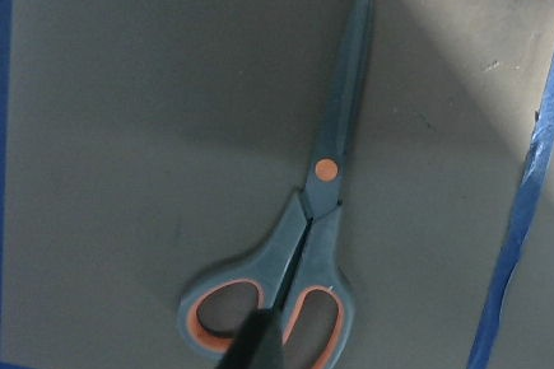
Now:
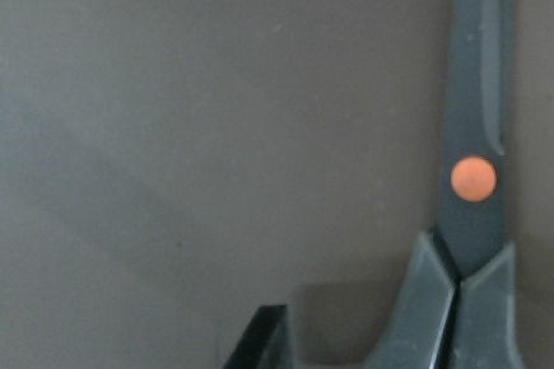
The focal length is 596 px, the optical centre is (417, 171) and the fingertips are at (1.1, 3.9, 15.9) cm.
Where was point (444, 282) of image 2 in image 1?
[302, 218]
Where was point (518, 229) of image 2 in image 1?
[346, 200]
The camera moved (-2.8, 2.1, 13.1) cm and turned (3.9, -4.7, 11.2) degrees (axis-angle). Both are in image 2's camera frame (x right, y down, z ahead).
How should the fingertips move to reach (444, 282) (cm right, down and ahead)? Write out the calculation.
Same point in image 1: (302, 218)
Lens distortion: small
Corrected for the turn = (302, 218) rotated by (-3.9, 4.7, -11.2) degrees = (366, 275)
Disparity in x = 366 - 444 = -78 px
Pixels from centre = 366 - 417 = -51 px
Depth = (focal length * move right - pixels from centre * move ahead) / disparity = (596 * (-2.8) - (-51) * 13.1) / (-78) = (-1668.8 - (-668.1)) / (-78) = -1000.7 / (-78) = 12.8 cm
Right of the camera = (x - centre x) * depth / focal length = (444 - 417) * 12.8 / 596 = 0.6 cm
Down from the camera = (y - centre y) * depth / focal length = (282 - 171) * 12.8 / 596 = 2.4 cm
From the fingertips = (right, down, depth) - fingertips = (0.6, 2.4, 12.8) - (1.1, 3.9, 15.9) = (-0.5, -1.5, -3.1) cm
Would closing now pinch that exact spot? no
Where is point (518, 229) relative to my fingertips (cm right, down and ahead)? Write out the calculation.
Same point in image 1: (346, 200)
Lens distortion: small
Corrected for the turn = (346, 200) rotated by (-3.9, 4.7, -11.2) degrees = (406, 249)
Disparity in x = 406 - 518 = -112 px
Pixels from centre = 406 - 417 = -11 px
Depth = (focal length * move right - pixels from centre * move ahead) / disparity = (596 * (-2.8) - (-11) * 13.1) / (-112) = (-1668.8 - (-144.1)) / (-112) = -1524.7 / (-112) = 13.6 cm
Right of the camera = (x - centre x) * depth / focal length = (518 - 417) * 13.6 / 596 = 2.3 cm
Down from the camera = (y - centre y) * depth / focal length = (229 - 171) * 13.6 / 596 = 1.3 cm
From the fingertips = (right, down, depth) - fingertips = (2.3, 1.3, 13.6) - (1.1, 3.9, 15.9) = (1.2, -2.6, -2.3) cm
Would closing now pinch that exact spot? no
